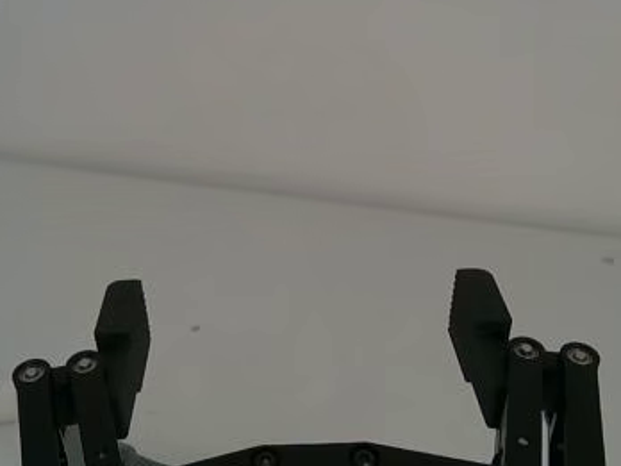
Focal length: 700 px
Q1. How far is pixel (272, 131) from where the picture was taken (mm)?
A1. 476 mm

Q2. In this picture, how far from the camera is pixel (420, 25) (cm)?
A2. 41.7 cm

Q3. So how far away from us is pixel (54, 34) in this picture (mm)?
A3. 461 mm

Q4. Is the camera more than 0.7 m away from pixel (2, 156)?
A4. no

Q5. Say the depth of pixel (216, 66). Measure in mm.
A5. 455 mm

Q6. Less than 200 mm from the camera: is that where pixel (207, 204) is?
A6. no

